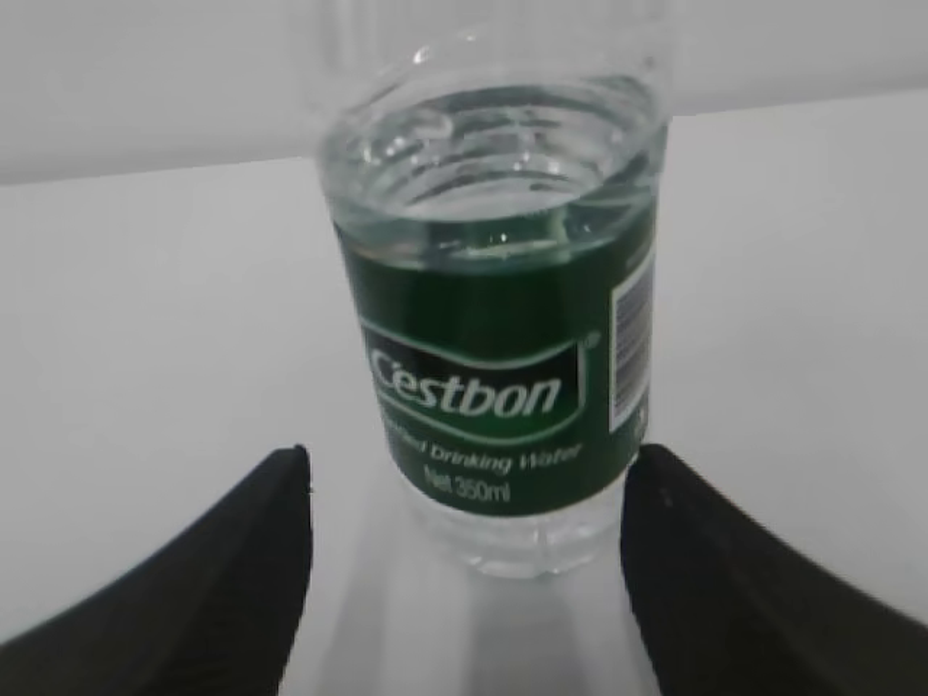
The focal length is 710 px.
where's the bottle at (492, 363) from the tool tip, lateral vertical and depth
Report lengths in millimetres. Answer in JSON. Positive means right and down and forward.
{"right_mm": 5, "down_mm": -20, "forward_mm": 2}

